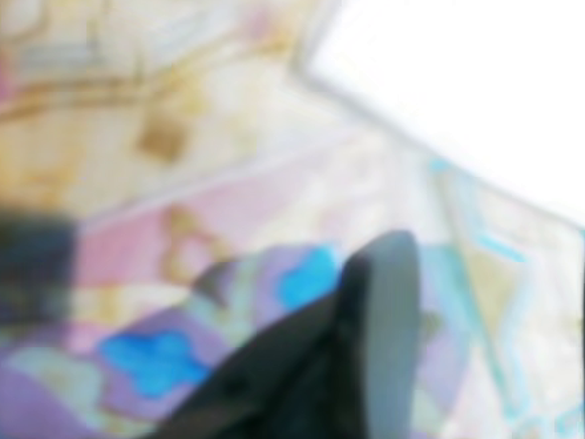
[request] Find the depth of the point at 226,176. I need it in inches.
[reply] 6.1 inches
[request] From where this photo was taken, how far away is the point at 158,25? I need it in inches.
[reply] 5.9 inches
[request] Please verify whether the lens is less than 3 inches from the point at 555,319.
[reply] No
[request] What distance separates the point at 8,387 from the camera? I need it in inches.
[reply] 6.0 inches
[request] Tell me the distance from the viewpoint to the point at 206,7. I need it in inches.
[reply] 6.0 inches
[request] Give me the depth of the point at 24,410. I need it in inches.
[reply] 6.0 inches
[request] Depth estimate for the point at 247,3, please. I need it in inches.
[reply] 6.0 inches
